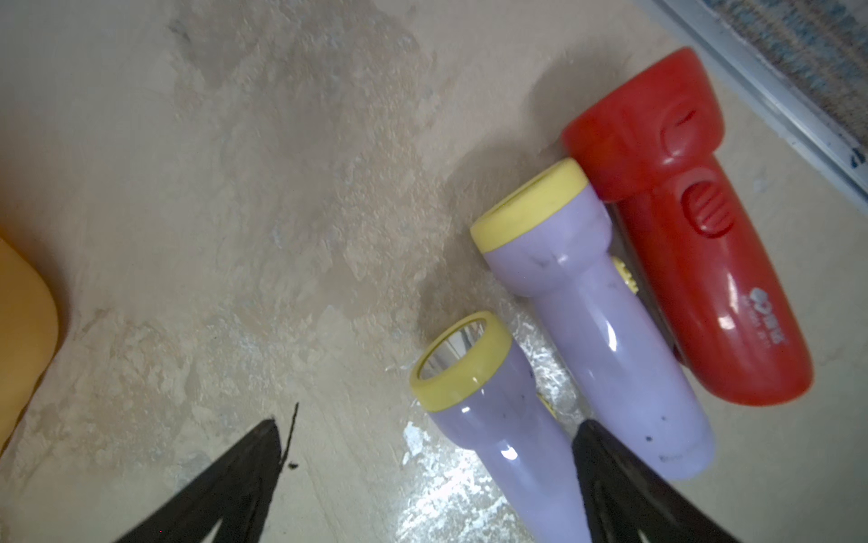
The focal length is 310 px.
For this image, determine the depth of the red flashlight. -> Roughly 3.9 in.
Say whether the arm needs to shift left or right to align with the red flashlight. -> Right.
